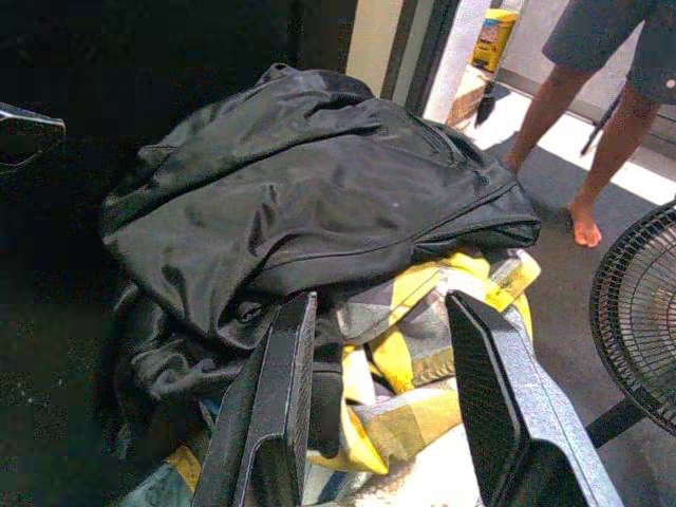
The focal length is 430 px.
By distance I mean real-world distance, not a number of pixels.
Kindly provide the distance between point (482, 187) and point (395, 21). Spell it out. thirty-three inches
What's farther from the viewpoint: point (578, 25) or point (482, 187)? point (578, 25)
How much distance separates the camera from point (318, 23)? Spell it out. eighteen inches
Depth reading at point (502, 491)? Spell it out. three inches
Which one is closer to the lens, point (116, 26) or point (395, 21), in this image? point (116, 26)
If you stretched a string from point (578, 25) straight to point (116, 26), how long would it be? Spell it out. forty-seven inches
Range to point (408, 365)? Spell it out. twelve inches
